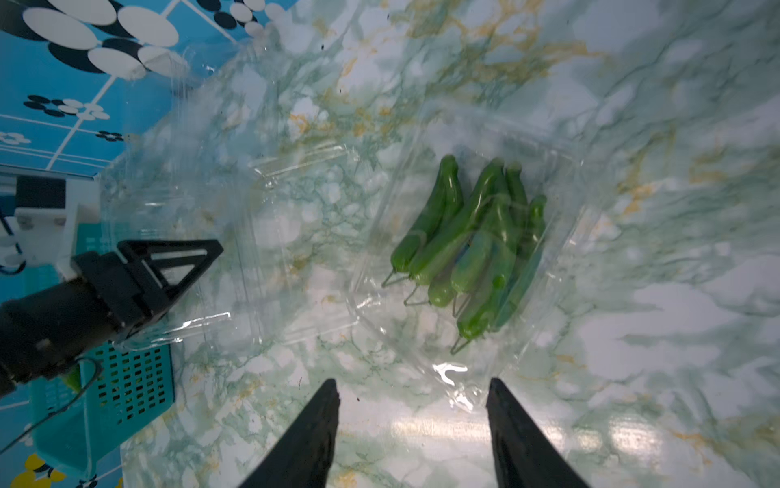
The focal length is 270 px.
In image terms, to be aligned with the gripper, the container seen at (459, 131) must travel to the left.
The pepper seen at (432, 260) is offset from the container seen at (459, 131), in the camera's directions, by 1 inch left, 4 inches down and 1 inch back.
